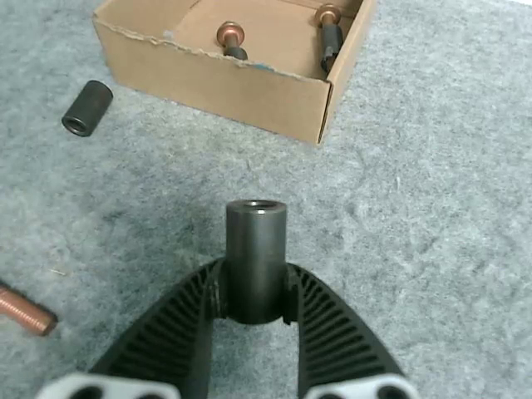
Q: In this image, is the black sleeve located at (255, 258) narrower than 4cm?
A: yes
Q: How long does the black sleeve located at (255, 258) measure from end to end? Report lengths in centimeters.
A: 3.8
Q: How far is the black sleeve located at (255, 258) from me, looking through this camera? Report lengths in centimeters.
A: 11.2
